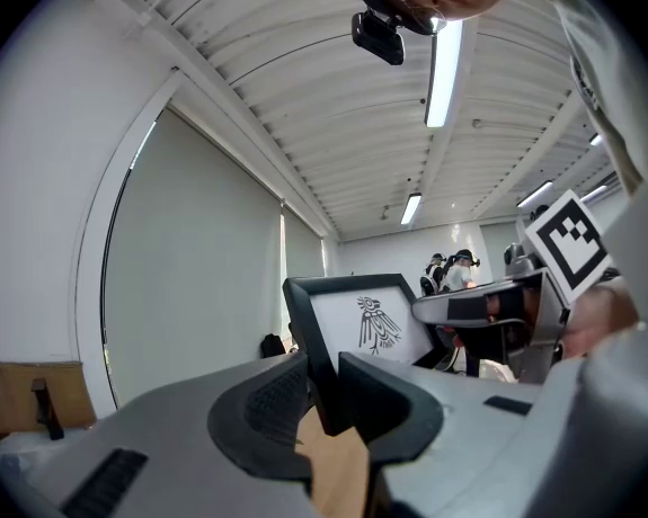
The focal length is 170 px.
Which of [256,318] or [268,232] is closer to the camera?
[256,318]

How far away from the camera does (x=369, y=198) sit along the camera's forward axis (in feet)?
11.10

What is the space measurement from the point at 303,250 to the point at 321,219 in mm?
884

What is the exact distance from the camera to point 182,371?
0.74m

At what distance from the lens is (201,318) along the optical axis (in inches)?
39.14

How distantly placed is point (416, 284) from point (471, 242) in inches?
90.85

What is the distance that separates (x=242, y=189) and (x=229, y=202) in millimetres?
292

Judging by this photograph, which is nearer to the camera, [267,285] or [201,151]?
[201,151]

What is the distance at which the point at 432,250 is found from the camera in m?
4.53

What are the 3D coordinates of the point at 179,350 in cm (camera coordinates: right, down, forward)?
(-89.1, 55.1, 77.2)

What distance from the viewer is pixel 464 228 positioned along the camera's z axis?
4430 mm

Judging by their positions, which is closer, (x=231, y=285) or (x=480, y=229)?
(x=231, y=285)

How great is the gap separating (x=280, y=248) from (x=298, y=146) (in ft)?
4.42

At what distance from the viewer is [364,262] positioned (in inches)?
192.53

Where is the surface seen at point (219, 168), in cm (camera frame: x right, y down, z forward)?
(-95.5, -84.6, 133.2)

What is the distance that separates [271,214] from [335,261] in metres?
2.70

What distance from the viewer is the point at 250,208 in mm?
1751

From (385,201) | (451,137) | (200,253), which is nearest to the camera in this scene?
(200,253)

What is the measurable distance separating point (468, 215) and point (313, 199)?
472.7 cm

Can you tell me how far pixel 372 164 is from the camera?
2.41 meters

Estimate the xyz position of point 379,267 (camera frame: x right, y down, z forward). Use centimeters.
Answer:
(159.5, 23.6, 477.3)

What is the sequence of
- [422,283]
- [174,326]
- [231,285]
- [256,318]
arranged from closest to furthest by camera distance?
[174,326]
[231,285]
[256,318]
[422,283]

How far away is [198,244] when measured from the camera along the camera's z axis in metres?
1.09
